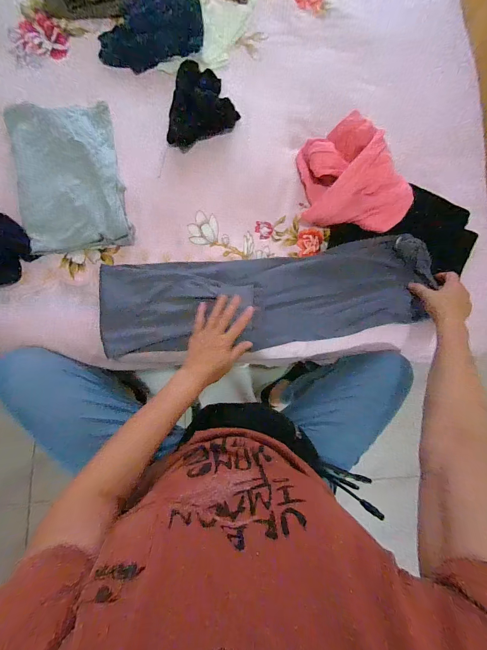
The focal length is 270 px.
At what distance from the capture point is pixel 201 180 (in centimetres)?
62.1

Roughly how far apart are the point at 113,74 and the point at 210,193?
0.376 m

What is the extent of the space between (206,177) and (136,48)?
1.167ft

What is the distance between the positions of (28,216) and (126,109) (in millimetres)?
325

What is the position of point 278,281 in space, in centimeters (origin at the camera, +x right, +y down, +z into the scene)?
(7.7, -9.6, 61.1)

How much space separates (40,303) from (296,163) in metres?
0.634

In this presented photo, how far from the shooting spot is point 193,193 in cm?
61.4

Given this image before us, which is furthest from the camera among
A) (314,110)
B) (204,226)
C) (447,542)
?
(314,110)

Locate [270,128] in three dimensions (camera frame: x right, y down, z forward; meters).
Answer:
(0.064, -0.463, 0.648)

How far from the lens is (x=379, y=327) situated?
630mm

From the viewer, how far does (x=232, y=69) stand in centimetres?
67.6

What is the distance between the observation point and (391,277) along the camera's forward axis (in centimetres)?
61.1

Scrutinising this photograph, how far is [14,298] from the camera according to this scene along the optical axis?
552mm

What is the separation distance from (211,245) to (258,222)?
0.117 meters

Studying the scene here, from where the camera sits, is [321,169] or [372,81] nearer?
[321,169]

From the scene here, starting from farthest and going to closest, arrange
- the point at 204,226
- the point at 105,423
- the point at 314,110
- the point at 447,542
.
the point at 314,110
the point at 204,226
the point at 105,423
the point at 447,542

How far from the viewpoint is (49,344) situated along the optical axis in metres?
0.544

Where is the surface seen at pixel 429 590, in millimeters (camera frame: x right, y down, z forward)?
(161, 230, 238)

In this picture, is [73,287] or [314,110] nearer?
[73,287]

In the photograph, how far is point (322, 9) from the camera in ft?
2.350

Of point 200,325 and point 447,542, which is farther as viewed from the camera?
point 200,325

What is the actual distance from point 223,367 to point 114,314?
9.92 inches

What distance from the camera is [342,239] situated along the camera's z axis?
0.626m
